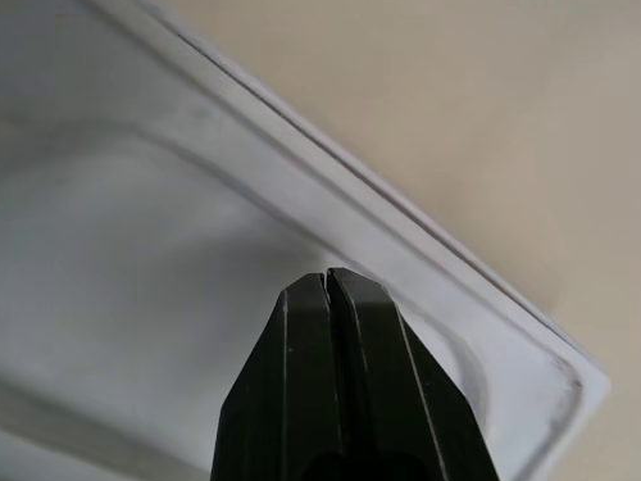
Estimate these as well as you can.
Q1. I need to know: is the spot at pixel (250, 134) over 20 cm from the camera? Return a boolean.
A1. false

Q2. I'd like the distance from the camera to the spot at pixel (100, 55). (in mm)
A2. About 79 mm from the camera.

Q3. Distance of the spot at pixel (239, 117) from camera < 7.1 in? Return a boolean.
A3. true

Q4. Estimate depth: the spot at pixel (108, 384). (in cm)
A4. Somewhere near 9.4 cm.

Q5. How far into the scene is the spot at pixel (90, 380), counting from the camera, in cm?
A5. About 9.3 cm.

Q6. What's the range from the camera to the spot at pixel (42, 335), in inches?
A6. 3.5 in from the camera.

